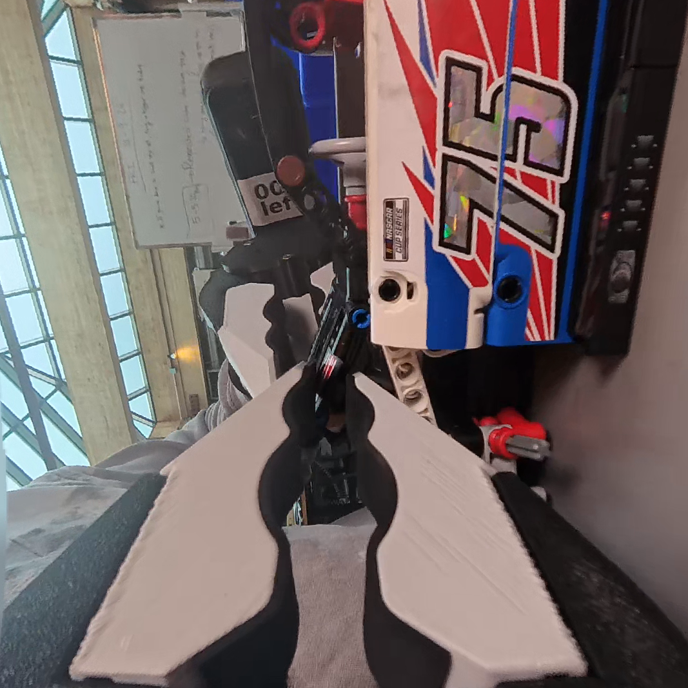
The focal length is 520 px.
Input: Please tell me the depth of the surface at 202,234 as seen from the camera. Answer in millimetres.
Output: around 2574 millimetres
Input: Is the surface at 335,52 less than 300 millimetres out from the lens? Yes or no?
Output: yes
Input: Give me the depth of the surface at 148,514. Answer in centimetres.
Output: around 8.2 centimetres
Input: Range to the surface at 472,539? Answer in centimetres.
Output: around 7.8 centimetres
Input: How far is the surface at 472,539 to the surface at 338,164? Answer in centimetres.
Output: around 9.9 centimetres
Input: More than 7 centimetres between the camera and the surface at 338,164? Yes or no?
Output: yes
